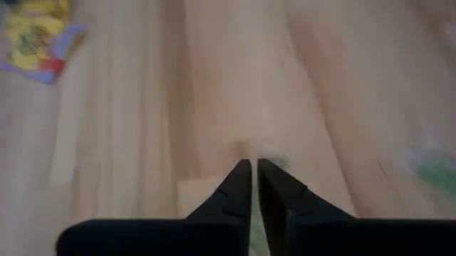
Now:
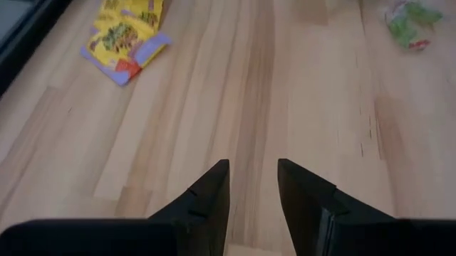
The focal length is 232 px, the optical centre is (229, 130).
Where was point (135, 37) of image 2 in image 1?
[48, 35]
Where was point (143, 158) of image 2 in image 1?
[86, 138]
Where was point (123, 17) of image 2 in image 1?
[30, 19]
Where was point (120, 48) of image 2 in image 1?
[37, 50]
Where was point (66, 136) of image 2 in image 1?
[10, 144]
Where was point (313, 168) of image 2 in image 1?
[241, 96]
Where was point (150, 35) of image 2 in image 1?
[62, 28]
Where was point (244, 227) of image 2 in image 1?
[190, 165]
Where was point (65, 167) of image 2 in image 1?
[17, 170]
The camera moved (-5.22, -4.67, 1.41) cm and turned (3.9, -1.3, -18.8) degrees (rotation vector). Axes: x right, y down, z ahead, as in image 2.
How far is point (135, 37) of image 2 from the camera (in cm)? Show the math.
Match in image 1: (48, 35)
Lens distortion: small
Corrected for the turn = (48, 35) rotated by (-3.9, 1.3, 18.8) degrees = (97, 5)
Disparity in x = 97 - 135 = -38 px
Pixels from centre = 97 - 229 = -132 px
Depth = (focal length · move right - pixels from centre · move ahead) / disparity = (232 · (-5.22) - (-132) · 1.41) / (-38) = (-1211.04 - (-186.12)) / (-38) = -1024.92 / (-38) = 27.0 cm
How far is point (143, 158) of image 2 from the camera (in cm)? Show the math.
Match in image 1: (86, 138)
Lens distortion: small
Corrected for the turn = (86, 138) rotated by (-3.9, 1.3, 18.8) degrees = (96, 108)
Disparity in y = 108 - 158 = -50 px
Pixels from centre = 108 - 130 = -22 px
Depth = (focal length · move down - pixels from centre · move ahead) / disparity = (232 · (-4.67) - (-22) · 1.41) / (-50) = (-1083.44 - (-31.02)) / (-50) = -1052.42 / (-50) = 21.0 cm
